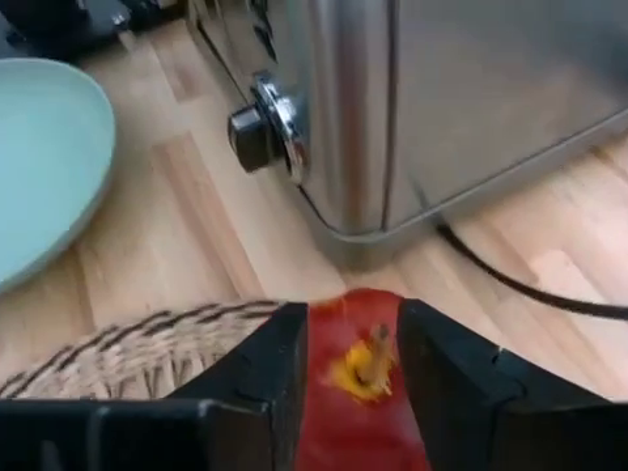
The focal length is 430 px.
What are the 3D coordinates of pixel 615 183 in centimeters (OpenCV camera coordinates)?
(18.5, -3.2, 25.7)

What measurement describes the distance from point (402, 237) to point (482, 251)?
0.051 m

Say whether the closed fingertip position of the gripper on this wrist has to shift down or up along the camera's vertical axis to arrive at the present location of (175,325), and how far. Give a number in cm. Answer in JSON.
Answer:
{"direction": "down", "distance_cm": 3.0}

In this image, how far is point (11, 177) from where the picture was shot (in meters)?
0.293

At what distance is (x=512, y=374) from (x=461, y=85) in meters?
0.122

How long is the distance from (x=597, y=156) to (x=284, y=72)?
8.51 inches

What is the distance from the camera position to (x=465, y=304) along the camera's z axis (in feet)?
0.748

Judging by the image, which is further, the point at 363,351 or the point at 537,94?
the point at 537,94

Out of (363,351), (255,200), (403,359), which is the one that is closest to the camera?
(403,359)

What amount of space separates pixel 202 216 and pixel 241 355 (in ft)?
0.685

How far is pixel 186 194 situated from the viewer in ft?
0.919

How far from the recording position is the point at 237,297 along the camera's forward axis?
24.0 cm

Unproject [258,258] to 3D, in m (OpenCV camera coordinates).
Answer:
(-0.033, 0.014, 0.251)

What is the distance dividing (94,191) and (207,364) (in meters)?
0.122

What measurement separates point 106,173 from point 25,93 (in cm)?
12.5

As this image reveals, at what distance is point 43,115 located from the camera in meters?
0.309

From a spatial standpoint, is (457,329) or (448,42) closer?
(457,329)

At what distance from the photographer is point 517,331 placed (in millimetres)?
218

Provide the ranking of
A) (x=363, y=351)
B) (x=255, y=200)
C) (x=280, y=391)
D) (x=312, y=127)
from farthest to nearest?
(x=255, y=200) → (x=312, y=127) → (x=363, y=351) → (x=280, y=391)

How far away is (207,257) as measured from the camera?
25.5 centimetres

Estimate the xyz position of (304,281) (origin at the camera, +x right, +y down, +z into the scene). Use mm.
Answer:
(-6, 26, 242)

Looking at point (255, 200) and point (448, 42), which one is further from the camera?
point (255, 200)

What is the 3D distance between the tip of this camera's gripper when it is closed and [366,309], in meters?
0.039

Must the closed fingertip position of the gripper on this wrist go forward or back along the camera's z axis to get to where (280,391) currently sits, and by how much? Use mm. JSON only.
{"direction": "back", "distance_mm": 44}

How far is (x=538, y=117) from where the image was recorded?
0.662 ft

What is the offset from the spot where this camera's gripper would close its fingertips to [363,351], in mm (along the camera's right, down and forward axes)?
(4, 18, 26)

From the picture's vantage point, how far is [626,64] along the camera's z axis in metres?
0.204
